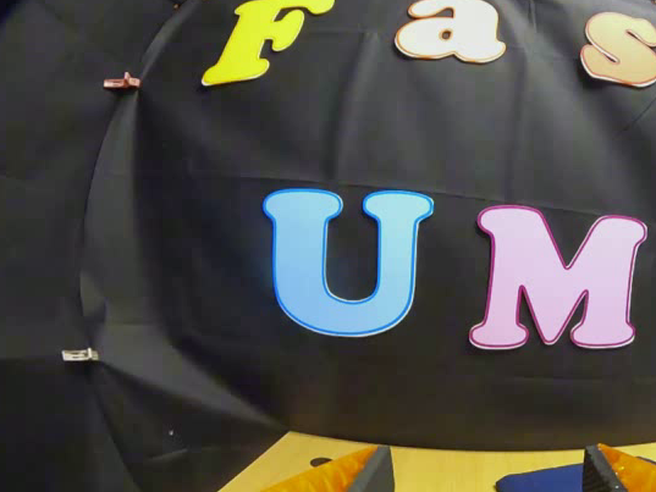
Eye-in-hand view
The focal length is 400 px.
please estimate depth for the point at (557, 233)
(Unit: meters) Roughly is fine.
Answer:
0.66
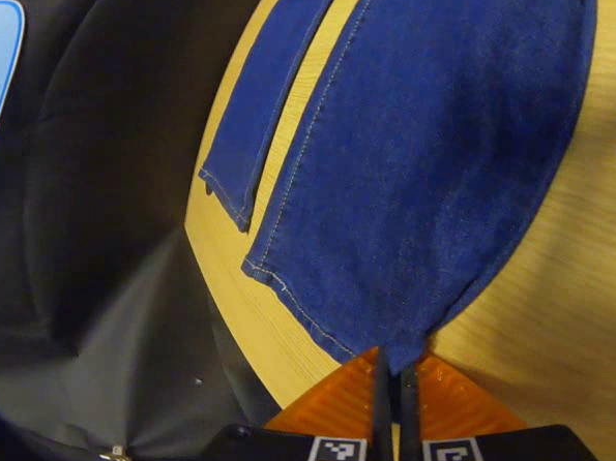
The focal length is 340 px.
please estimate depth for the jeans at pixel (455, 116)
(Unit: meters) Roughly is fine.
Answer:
0.12
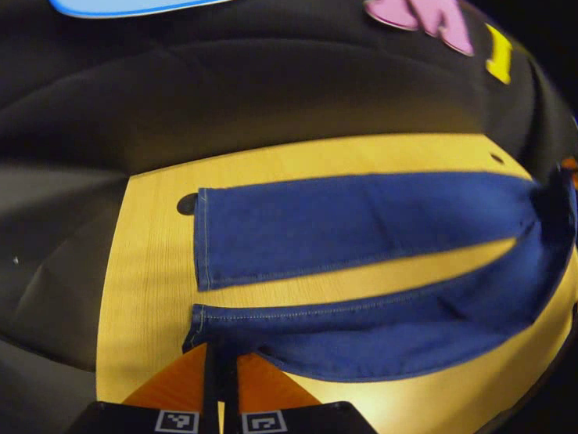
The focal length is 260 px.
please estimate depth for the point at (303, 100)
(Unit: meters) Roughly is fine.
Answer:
0.41
